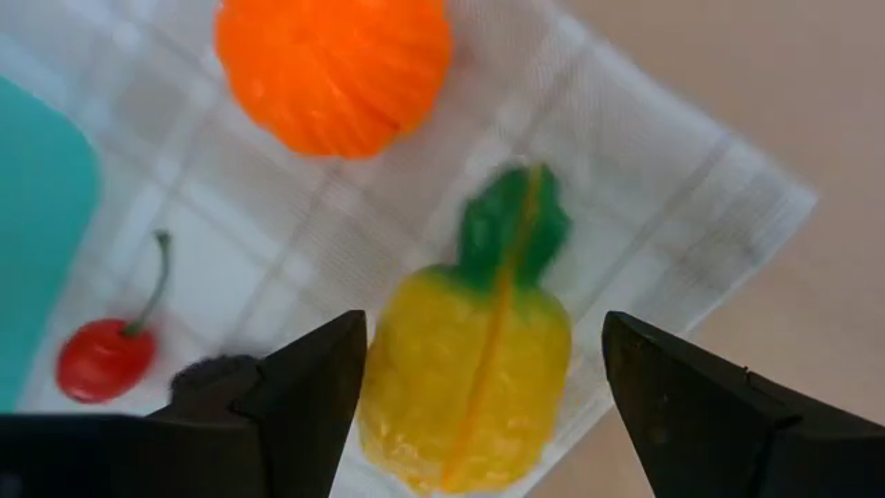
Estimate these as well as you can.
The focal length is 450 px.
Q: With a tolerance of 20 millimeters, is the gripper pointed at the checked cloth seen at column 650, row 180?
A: No
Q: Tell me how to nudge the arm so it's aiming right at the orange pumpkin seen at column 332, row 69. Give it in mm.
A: left 32 / up 59
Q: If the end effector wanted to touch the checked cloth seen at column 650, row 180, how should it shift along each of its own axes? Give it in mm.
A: right 41 / up 34 / forward 16
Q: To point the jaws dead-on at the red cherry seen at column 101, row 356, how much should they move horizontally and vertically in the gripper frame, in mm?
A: left 113 / down 18
